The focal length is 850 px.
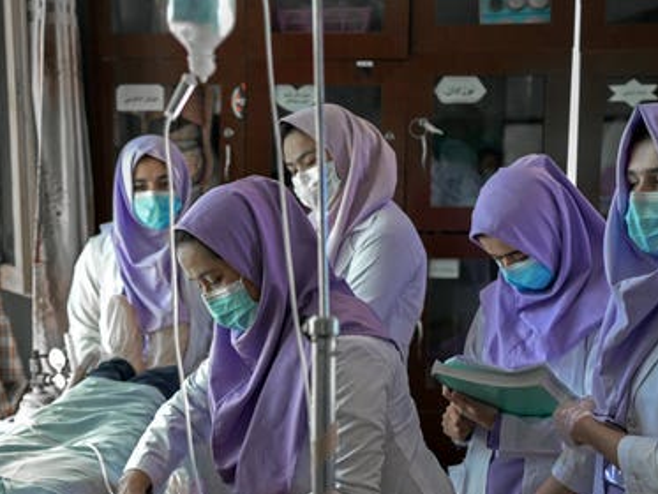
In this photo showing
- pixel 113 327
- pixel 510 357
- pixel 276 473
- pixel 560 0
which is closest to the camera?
pixel 276 473

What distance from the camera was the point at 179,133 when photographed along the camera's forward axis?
310 centimetres

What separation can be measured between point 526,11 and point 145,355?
1.81m

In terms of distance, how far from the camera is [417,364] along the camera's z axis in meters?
3.25

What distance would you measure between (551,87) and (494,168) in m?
0.35

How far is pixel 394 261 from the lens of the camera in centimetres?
218

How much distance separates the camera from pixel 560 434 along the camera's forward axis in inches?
65.6

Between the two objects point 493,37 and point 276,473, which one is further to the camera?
point 493,37

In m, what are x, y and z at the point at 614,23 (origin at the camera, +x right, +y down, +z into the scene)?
(0.99, -0.78, 3.10)

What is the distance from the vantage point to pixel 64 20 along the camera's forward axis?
9.60ft

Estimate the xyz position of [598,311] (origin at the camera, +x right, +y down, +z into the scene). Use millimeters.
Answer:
(559, 135, 1843)

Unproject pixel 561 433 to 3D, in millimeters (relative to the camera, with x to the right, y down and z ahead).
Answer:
(427, 344, 1623)

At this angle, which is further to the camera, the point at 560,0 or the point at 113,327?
the point at 560,0

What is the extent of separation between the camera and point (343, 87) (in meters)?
3.16

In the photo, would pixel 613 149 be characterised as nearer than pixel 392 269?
No

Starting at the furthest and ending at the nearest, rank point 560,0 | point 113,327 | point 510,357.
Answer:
1. point 560,0
2. point 113,327
3. point 510,357

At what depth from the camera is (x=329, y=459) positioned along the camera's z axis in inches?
36.2

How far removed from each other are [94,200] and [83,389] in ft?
4.05

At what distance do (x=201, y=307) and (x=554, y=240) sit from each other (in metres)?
1.04

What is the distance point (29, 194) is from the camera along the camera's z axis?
2.87m

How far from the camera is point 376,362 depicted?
1353 millimetres

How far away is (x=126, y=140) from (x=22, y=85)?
1.58 ft

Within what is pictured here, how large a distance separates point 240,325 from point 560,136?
2.03 m
